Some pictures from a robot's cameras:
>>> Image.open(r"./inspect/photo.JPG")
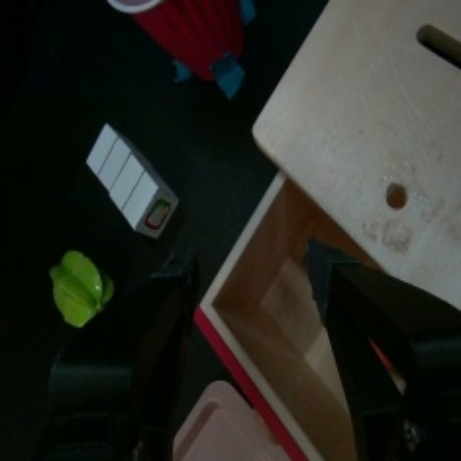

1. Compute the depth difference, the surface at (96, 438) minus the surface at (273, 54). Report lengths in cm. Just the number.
-27.0
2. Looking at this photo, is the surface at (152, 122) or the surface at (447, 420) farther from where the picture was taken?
surface at (152, 122)
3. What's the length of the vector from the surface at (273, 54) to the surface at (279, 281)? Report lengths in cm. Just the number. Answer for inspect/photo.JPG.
19.1
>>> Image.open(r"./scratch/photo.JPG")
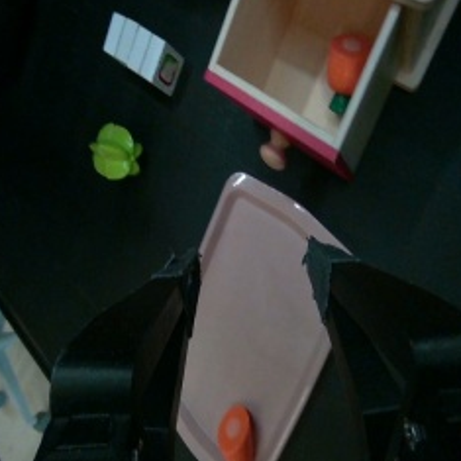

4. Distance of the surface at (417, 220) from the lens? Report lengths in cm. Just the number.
30.3
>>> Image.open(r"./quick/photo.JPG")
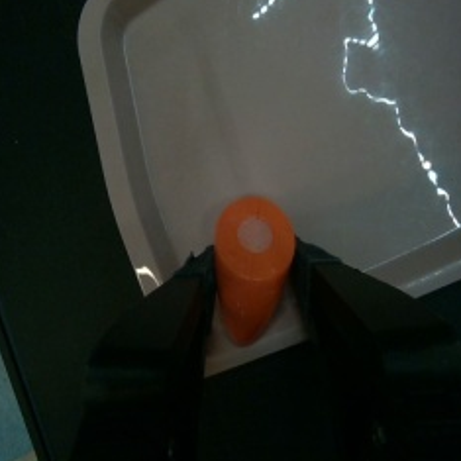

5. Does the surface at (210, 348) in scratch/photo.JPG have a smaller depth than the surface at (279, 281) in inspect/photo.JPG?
Nope
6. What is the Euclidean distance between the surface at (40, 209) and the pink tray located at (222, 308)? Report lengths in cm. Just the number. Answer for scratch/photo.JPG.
37.6
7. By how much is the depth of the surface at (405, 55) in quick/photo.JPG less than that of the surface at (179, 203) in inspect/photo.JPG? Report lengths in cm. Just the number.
22.2
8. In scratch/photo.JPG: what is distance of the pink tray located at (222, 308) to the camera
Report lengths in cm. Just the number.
39.1
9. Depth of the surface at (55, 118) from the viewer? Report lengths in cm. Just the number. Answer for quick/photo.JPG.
18.3
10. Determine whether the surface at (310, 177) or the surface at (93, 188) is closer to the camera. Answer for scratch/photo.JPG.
surface at (310, 177)
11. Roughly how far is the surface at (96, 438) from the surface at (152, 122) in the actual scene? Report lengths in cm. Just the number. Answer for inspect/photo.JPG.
36.2
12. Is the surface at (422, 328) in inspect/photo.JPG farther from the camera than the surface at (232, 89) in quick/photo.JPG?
Nope
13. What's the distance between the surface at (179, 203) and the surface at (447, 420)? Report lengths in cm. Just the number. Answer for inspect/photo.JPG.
31.8
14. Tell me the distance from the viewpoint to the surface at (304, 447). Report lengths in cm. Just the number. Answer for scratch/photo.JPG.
34.5
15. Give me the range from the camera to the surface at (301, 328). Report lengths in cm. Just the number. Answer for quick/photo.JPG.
14.5
